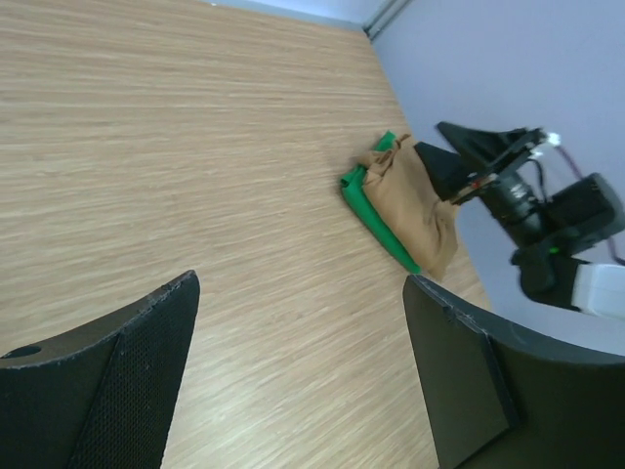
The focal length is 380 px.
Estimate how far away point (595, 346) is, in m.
0.615
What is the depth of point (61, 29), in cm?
40.0
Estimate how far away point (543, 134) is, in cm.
44.5
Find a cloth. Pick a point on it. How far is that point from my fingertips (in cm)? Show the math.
Where the fingertips would meet: at (304, 283), depth: about 14.9 cm
Cloth: at (397, 188), depth: about 51.1 cm
Ahead = object depth - fingertip depth = 51.1 - 14.9 = 36.2 cm
Right of the fingertips: about 11.6 cm
Down from the fingertips: about -8.3 cm
Total distance = sqrt(ahead^2 + right^2 + down^2) = sqrt(36.2^2 + 11.6^2 + (-8.3)^2) = 38.9 cm
